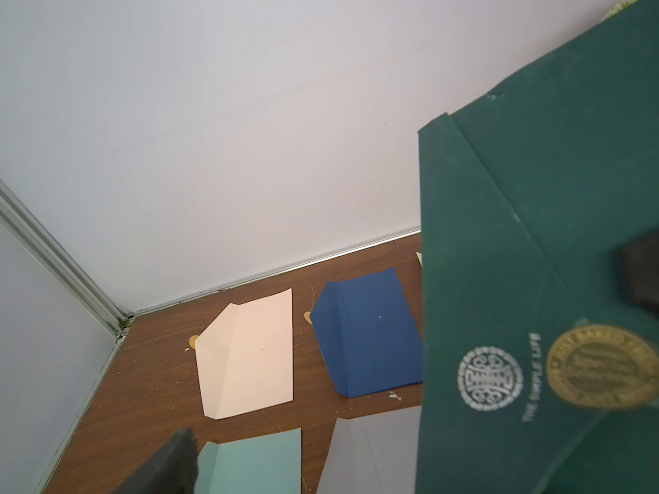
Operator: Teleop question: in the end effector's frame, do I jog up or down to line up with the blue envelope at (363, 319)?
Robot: down
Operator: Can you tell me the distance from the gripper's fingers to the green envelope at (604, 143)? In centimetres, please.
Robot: 12.5
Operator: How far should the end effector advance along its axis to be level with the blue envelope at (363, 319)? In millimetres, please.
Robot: 314
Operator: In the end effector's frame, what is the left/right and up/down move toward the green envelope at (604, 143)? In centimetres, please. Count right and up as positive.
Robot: 8.9, 7.8
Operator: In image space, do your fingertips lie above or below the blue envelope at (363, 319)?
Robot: below
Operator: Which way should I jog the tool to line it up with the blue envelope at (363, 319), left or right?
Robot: right
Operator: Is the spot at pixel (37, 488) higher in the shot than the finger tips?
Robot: no
